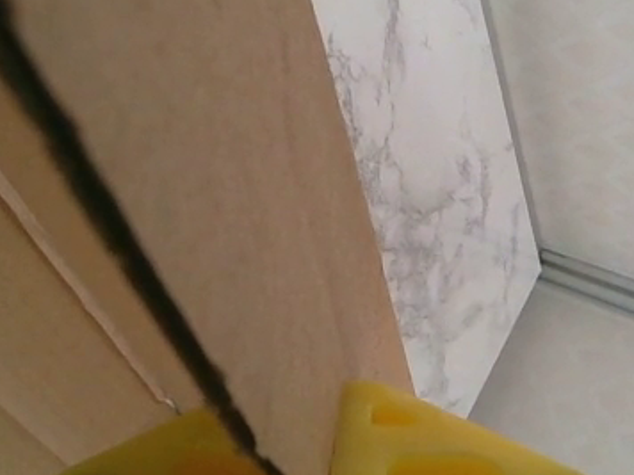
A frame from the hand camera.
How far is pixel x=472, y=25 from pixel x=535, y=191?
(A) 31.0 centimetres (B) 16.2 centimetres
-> A
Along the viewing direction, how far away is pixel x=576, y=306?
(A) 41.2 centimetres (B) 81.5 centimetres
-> B
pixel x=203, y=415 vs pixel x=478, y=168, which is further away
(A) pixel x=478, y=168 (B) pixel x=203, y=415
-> A
